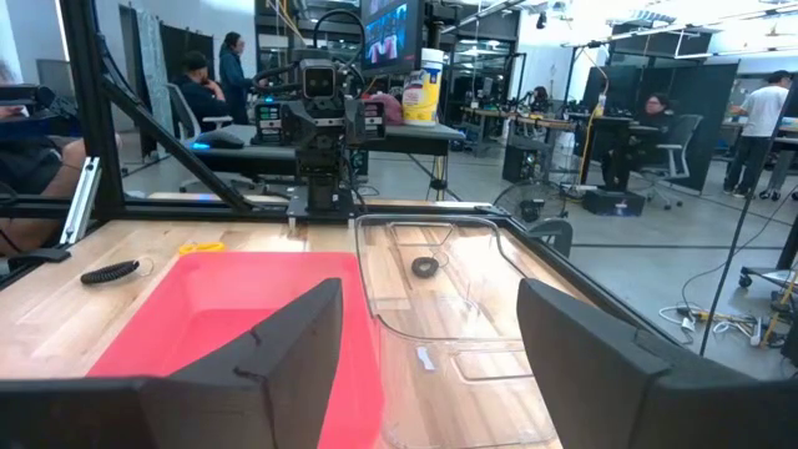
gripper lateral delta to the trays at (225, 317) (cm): left: 19.5
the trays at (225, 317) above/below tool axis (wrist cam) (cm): down: 18.8
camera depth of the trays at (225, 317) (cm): 43.4
